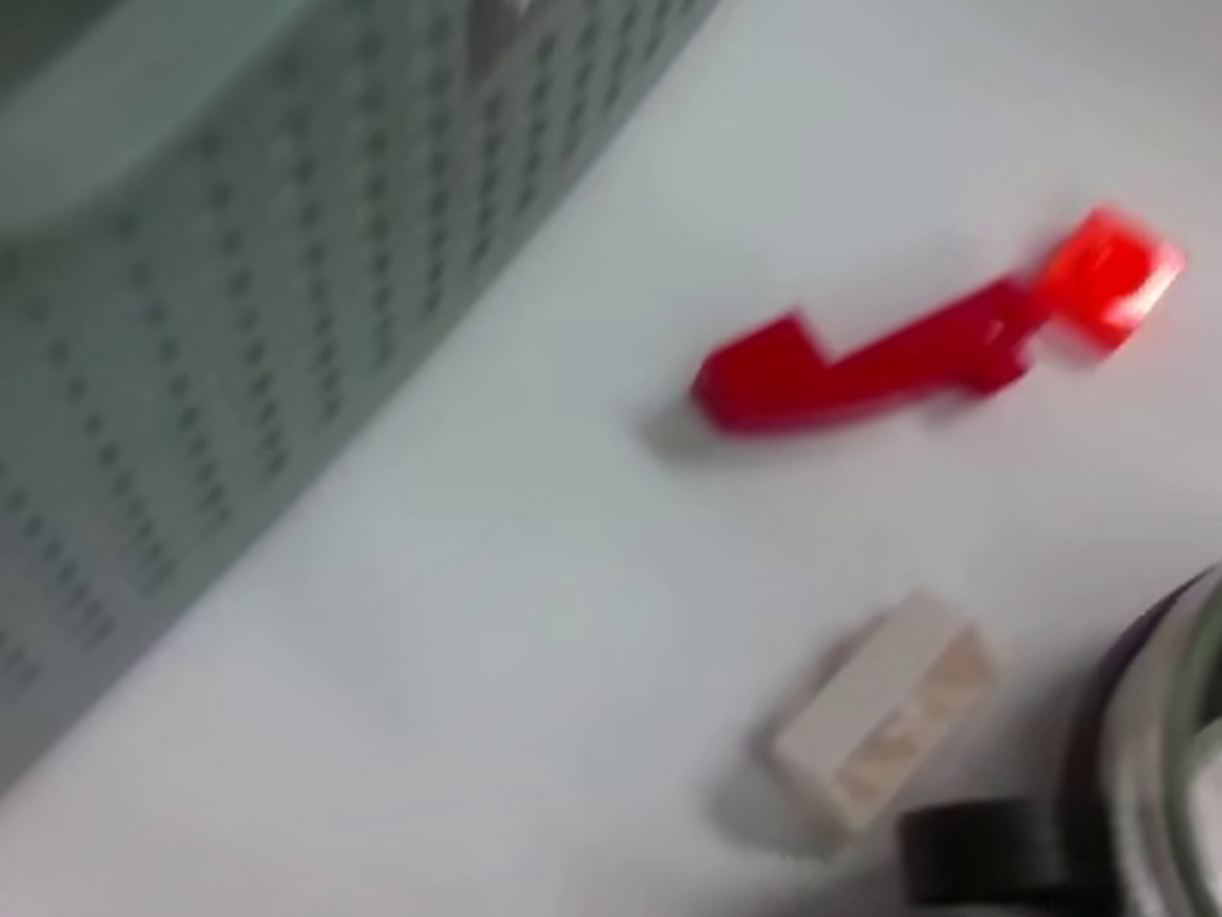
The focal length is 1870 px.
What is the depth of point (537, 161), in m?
0.250
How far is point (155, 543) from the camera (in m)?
0.223
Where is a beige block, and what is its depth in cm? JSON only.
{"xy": [881, 709], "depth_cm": 25.5}
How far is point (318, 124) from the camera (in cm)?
17.6
